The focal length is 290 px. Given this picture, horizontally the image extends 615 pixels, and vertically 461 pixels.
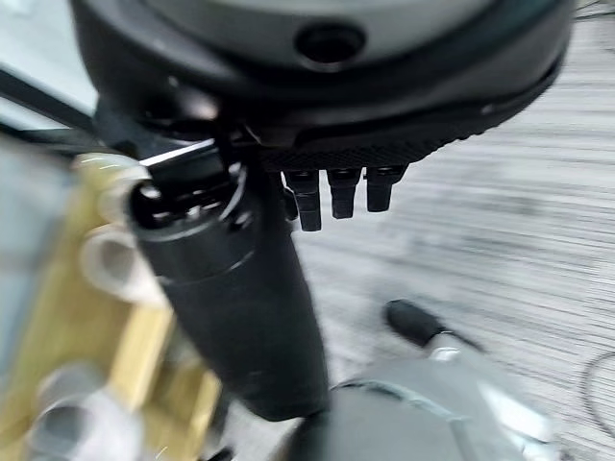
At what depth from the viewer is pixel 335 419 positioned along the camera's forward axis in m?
0.094

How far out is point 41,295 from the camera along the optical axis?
0.469 meters

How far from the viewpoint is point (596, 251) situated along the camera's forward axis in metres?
0.479

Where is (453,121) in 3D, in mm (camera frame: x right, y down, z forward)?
(27, -21, 54)

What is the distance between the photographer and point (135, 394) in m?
0.425

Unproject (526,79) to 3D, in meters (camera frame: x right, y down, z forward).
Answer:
(0.037, -0.027, 0.049)

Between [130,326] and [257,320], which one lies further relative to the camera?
[130,326]

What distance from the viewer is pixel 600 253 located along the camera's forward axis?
0.476 metres

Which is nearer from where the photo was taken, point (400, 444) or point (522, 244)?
point (400, 444)

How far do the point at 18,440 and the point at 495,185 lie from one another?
933 mm

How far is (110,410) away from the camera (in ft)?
1.351

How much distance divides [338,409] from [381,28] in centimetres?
10.4

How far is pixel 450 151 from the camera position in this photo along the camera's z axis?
603 mm

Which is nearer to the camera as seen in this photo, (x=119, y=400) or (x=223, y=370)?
(x=223, y=370)

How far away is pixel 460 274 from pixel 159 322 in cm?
52.8

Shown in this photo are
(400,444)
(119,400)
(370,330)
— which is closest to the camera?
(400,444)

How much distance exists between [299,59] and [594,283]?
2.115ft

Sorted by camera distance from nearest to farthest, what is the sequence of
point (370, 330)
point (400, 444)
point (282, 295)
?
point (282, 295), point (400, 444), point (370, 330)

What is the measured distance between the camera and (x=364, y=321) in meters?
0.606

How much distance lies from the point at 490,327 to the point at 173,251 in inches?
23.54

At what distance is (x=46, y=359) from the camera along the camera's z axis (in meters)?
0.482

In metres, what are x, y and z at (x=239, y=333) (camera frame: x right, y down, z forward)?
(-0.014, 0.021, 0.062)

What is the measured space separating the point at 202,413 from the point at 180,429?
5.1cm
